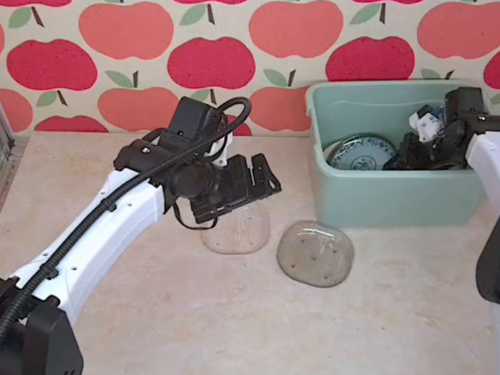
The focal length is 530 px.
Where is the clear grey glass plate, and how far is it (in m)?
(312, 253), 1.047 m
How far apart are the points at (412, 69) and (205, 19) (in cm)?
45.8
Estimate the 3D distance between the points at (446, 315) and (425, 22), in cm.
56.7
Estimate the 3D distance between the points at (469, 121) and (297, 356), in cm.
47.8
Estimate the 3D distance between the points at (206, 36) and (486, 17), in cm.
55.1
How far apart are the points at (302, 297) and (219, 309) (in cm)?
15.5
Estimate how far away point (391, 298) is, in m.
0.980
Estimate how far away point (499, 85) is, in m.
1.162
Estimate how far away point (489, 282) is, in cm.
68.8
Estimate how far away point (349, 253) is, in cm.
103.0
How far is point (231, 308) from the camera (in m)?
0.967
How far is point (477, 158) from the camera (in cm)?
79.2
